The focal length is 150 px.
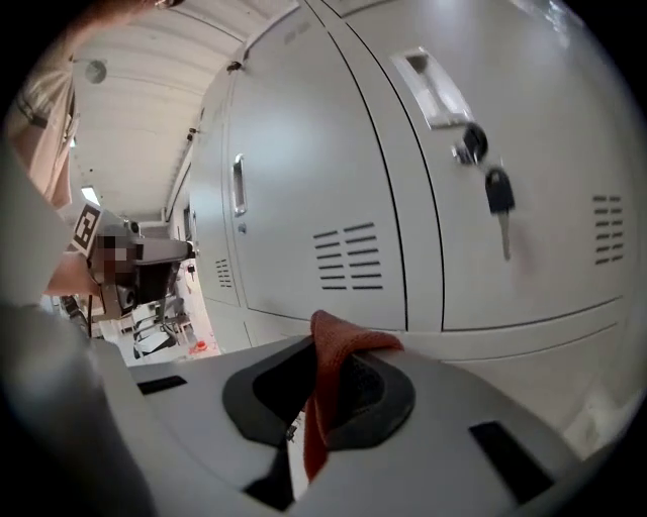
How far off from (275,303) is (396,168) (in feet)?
0.726

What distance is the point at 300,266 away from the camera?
17.9 centimetres

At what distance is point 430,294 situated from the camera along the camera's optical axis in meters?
0.112

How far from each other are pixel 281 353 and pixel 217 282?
34.4 cm

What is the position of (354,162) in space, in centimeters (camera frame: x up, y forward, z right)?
(9.1, 12.7, 2.7)

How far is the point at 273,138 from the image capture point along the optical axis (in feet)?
0.569

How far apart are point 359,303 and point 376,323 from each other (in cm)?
2.7

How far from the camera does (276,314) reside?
0.719 ft

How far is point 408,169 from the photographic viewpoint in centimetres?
10.5

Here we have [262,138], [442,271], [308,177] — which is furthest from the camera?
[262,138]

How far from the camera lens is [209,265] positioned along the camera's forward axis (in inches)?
13.60

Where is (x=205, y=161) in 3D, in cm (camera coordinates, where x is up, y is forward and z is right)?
(26.8, 31.0, -32.4)

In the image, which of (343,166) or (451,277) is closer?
(451,277)

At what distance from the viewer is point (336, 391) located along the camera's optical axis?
0.080 meters

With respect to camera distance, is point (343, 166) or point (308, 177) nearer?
point (343, 166)

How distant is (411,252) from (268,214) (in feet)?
0.583

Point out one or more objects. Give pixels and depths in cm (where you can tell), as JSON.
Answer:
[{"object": "locker door", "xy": [304, 173], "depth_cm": 15.6}, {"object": "red cloth", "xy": [329, 365], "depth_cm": 7.9}, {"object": "key", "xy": [500, 207]}]

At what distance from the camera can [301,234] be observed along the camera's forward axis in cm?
17.1
